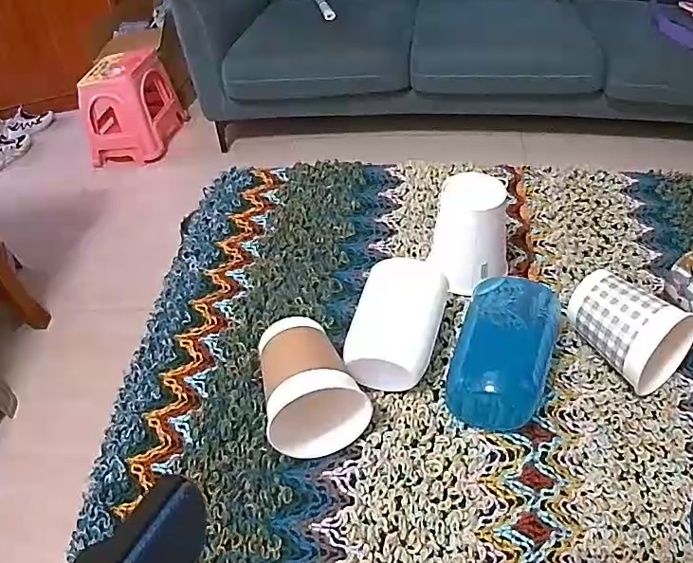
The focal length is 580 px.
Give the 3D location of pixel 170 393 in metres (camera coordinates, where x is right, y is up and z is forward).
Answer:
(-0.145, -0.088, 0.454)

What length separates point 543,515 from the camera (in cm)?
33.7

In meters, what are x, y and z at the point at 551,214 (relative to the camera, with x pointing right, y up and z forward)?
(0.201, 0.068, 0.551)

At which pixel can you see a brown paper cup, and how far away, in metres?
(311, 387), 0.359 metres

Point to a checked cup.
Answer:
[631, 330]

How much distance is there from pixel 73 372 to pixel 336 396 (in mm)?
1210

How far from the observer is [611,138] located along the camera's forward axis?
1.67 meters

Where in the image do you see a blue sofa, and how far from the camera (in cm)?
(489, 3), 179.1 cm

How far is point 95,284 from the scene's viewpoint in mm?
1584

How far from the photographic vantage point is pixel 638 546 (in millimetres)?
313

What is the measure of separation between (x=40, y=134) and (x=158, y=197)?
1.06m

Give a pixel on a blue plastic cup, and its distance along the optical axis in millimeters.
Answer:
(501, 351), 383 millimeters

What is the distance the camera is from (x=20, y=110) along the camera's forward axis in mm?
2451

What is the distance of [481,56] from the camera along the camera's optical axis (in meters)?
1.55

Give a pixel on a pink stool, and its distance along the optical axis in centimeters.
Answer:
(129, 107), 187.2 centimeters

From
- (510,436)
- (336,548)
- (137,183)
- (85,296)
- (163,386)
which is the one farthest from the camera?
(137,183)

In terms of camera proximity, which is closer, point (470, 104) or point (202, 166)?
point (470, 104)

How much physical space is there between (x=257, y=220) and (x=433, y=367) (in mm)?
259

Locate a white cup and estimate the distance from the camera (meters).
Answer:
[396, 325], 0.412 meters

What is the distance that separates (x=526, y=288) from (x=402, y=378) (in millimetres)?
112

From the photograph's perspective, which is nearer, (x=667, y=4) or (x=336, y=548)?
(x=336, y=548)

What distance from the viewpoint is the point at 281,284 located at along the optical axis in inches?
20.60

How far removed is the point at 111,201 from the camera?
6.122 ft
